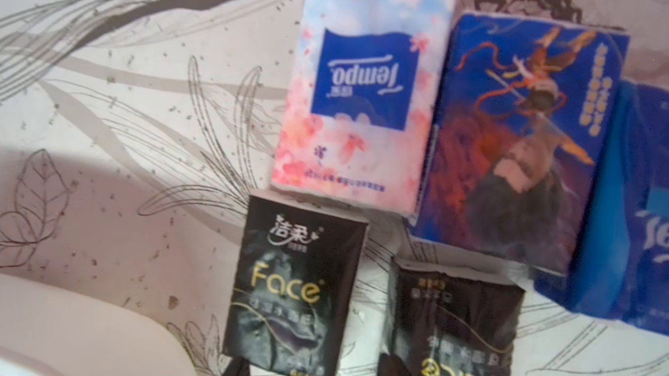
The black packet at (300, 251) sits 13 cm from the camera.
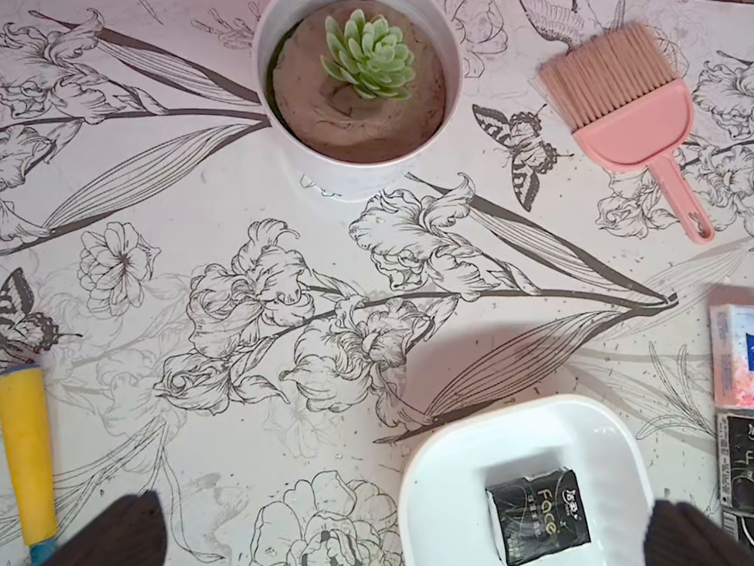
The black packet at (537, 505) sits 36 cm from the camera.
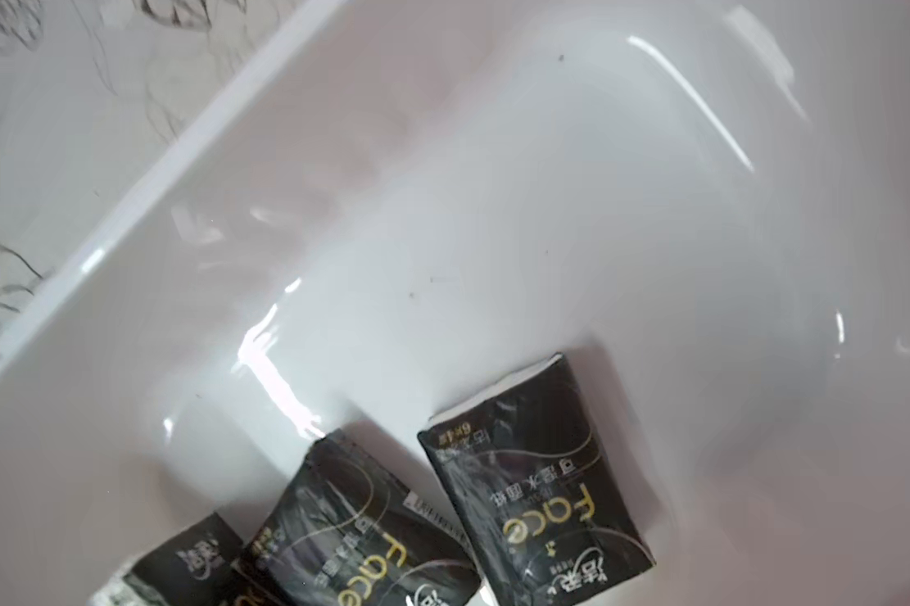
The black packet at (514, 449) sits 15 cm from the camera.
